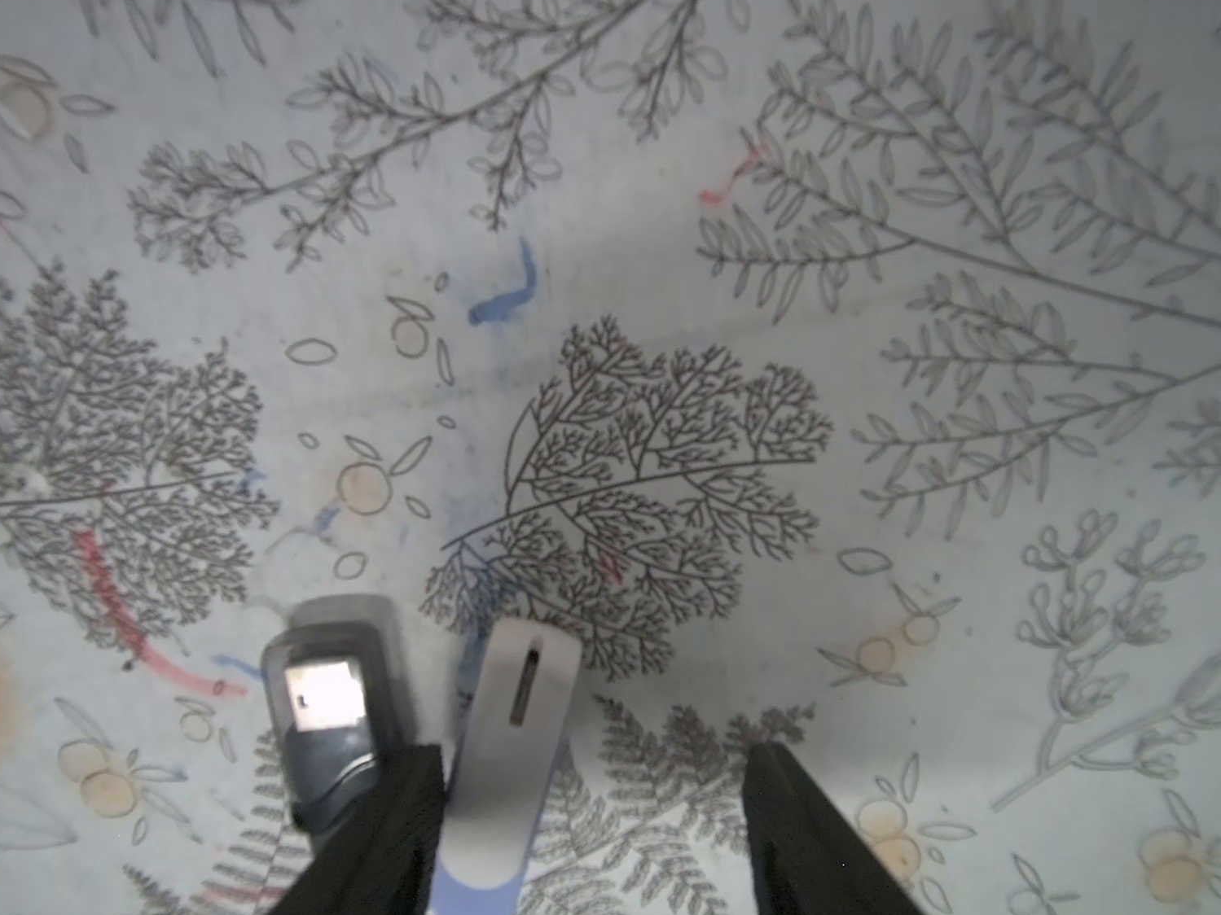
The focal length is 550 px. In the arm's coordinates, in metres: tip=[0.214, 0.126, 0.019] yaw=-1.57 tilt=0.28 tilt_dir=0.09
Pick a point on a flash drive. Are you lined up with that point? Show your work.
Flash drive: at (517, 711)
Where the gripper would land: (598, 737)
Offset right in the image: about -0.014 m
Offset up in the image: about 0.009 m
Image right, in the arm's axes = (cos(yaw), sin(yaw)) = (cos(-1.57), sin(-1.57)) = (0.001, -1.000)
Image up, in the arm's axes = (-sin(yaw), cos(yaw)) = (1.000, 0.001)
Move = offset right * image right + offset up * image up = -0.014 * (0.001, -1.000) + 0.009 * (1.000, 0.001) = (0.009, 0.014) m
Goal = tip + move = (0.214, 0.126) + (0.009, 0.014) = (0.223, 0.140) m
Distance to move = sqrt(0.009^2 + 0.014^2) = 0.017 m
Lined up (within 0.02 m)? 0.017 < 0.02, so yes
